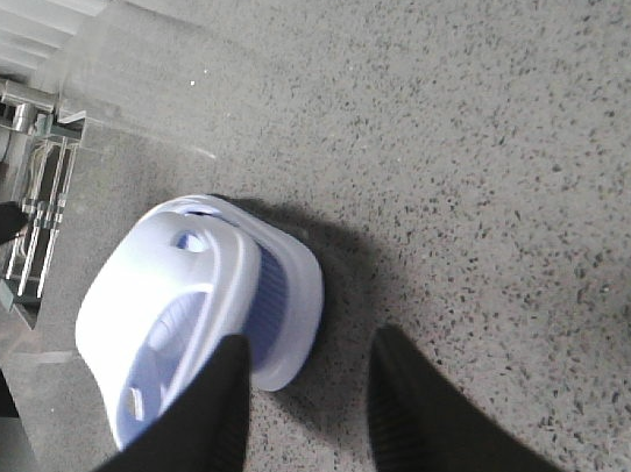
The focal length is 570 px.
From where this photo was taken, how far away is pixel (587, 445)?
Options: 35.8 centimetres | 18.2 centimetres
18.2 centimetres

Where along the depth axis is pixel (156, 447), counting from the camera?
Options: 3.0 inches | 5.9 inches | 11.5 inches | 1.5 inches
3.0 inches

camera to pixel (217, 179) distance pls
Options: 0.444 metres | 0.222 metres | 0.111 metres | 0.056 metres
0.444 metres

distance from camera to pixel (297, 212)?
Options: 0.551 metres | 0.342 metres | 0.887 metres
0.342 metres

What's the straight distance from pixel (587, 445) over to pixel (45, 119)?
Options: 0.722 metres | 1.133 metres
1.133 metres

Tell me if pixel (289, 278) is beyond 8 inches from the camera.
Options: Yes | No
Yes

